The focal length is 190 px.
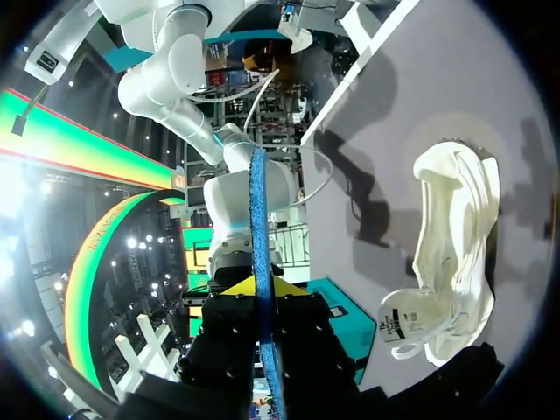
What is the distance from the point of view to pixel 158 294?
16.895 ft

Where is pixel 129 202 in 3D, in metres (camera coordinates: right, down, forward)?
(-3.996, -0.191, 3.987)

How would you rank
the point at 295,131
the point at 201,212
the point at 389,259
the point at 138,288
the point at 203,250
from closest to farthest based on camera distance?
the point at 389,259 → the point at 201,212 → the point at 203,250 → the point at 295,131 → the point at 138,288

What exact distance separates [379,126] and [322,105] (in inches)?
88.04

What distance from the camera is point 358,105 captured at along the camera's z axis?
371 mm

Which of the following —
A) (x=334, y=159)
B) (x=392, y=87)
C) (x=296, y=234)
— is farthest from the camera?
(x=296, y=234)

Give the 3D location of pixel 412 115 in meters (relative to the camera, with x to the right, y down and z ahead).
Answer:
(0.232, -0.158, 0.213)

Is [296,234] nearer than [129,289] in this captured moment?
Yes

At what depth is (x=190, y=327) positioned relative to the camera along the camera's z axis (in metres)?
5.728

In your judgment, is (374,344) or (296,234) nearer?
(374,344)

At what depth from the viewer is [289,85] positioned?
2.500 meters

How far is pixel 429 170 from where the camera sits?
0.119 metres

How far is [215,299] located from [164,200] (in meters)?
6.835

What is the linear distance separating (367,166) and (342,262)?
0.320m

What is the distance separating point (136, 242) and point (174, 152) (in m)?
3.821

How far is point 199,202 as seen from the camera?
86.66 inches

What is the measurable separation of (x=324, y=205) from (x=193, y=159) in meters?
1.989

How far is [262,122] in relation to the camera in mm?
2244

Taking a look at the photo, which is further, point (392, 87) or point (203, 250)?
point (203, 250)

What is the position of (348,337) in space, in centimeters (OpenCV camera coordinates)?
(17.8, 30.3, 33.6)

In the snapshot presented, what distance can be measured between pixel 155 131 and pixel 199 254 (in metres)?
5.856

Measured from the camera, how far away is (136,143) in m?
4.729

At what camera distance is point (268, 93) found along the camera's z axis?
2.443 m
